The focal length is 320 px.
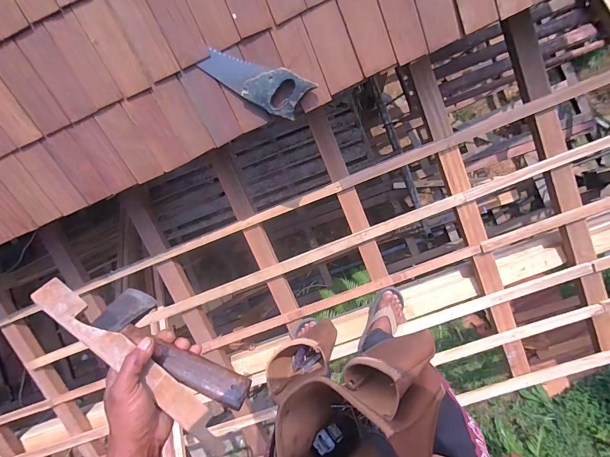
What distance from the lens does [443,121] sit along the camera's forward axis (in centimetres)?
105.4

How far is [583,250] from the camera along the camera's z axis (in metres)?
1.12

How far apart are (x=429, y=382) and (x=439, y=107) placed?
0.92 metres

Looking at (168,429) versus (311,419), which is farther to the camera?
(311,419)

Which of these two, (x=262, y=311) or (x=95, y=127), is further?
(x=262, y=311)

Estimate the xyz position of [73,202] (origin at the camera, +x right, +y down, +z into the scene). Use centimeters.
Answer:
(-64.7, -7.3, 89.8)

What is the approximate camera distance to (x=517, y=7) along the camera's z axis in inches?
28.69

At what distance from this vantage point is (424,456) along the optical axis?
0.996ft

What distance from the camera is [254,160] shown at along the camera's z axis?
1.93m

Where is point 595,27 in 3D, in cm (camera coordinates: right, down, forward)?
(146.0, -101.4, 161.4)

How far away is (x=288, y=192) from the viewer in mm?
1948

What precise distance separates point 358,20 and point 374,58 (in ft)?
0.29

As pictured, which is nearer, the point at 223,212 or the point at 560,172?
the point at 560,172

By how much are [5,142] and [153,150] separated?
1.211 feet

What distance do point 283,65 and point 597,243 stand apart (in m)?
1.22

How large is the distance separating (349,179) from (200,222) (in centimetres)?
120.1

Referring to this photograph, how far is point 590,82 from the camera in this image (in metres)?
0.99

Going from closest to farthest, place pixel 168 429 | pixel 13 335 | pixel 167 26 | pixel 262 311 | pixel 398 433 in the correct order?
pixel 398 433
pixel 168 429
pixel 167 26
pixel 13 335
pixel 262 311

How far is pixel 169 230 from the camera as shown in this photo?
186.5cm

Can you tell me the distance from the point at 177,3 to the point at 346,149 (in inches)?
48.82

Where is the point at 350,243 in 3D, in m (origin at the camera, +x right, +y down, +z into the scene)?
(0.162, 0.051, 1.134)

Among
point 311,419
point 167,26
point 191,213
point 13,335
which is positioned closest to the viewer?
point 311,419

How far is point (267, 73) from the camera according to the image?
2.491 ft
